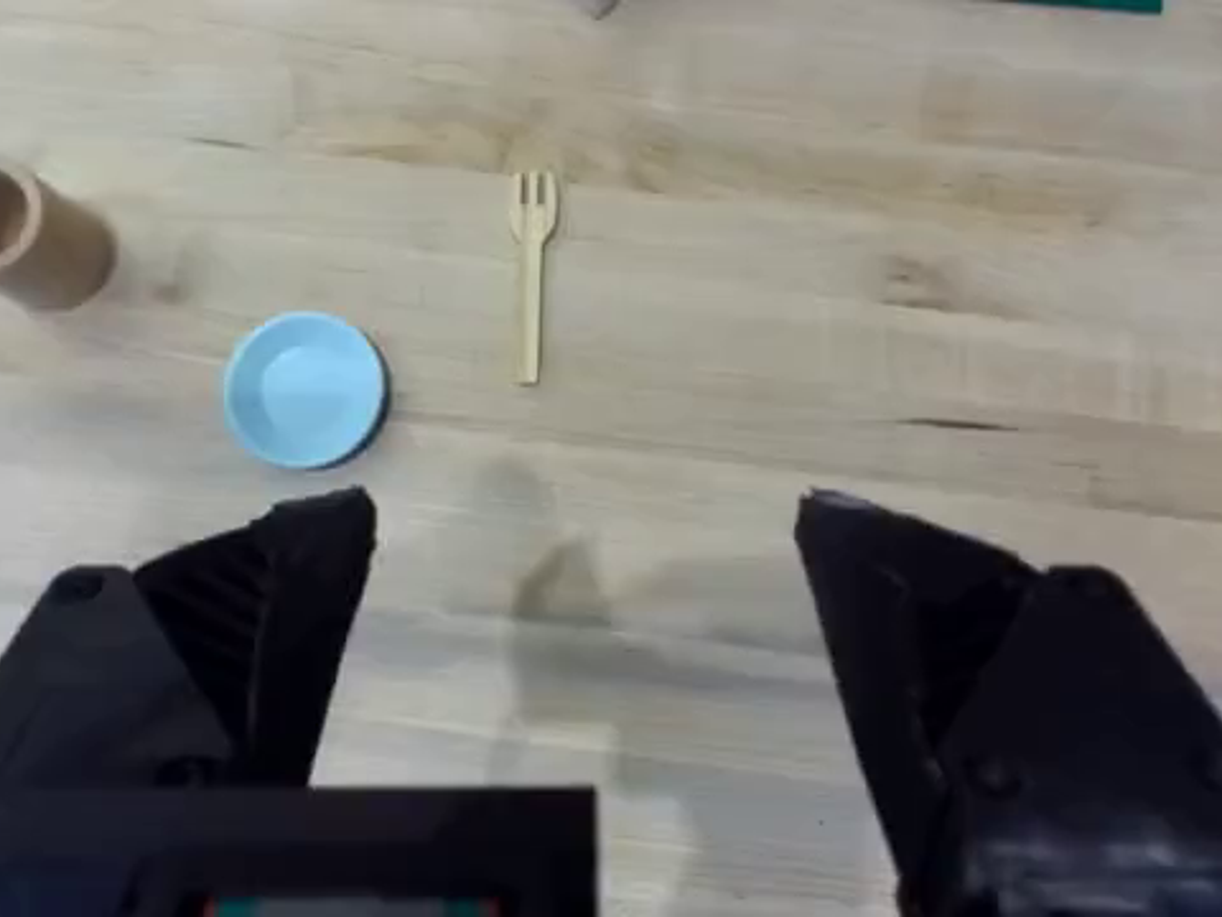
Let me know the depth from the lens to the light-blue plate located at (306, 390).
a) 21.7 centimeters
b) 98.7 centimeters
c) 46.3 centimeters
c
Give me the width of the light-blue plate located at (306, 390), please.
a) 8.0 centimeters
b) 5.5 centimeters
a
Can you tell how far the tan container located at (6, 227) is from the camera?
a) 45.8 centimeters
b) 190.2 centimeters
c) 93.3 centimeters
a
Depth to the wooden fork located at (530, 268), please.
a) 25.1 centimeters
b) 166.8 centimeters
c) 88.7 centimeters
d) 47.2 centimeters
d
